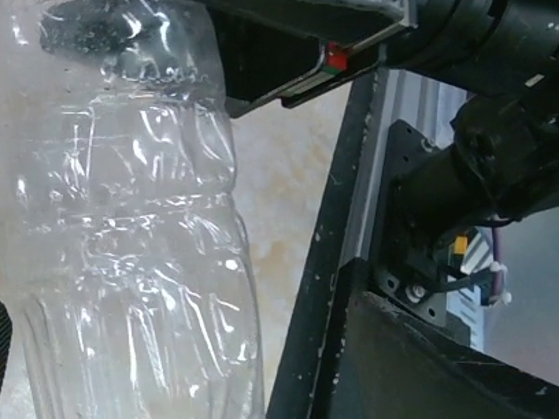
camera-nearest of the spot at 234,377 and the spot at 262,58 - the spot at 234,377
the spot at 388,390 vs the spot at 499,40 farther - the spot at 499,40
range to the spot at 544,36 - 0.253 m
depth reading for the spot at 51,341 - 0.129 m
distance from the spot at 388,390 to the spot at 499,40 - 0.168 m
